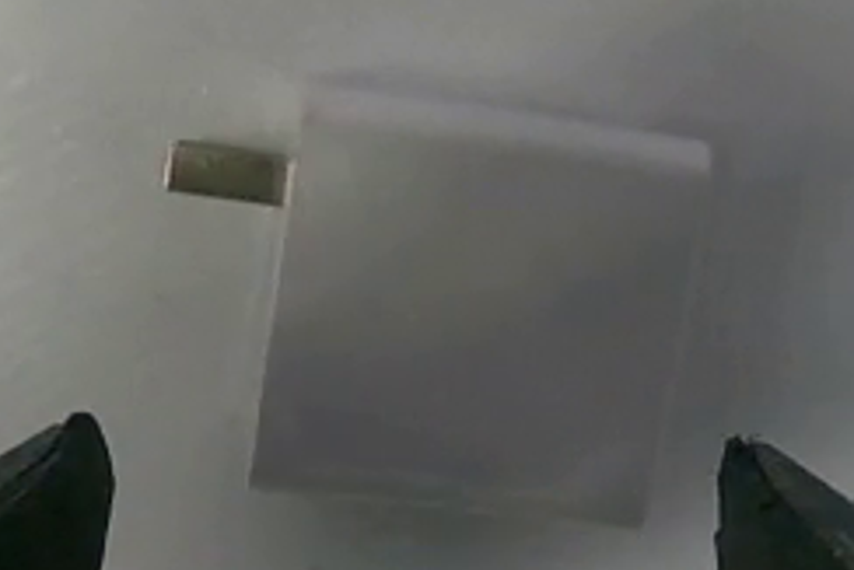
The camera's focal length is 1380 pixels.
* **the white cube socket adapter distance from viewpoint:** 7.2 inches
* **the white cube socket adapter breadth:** 2.1 inches
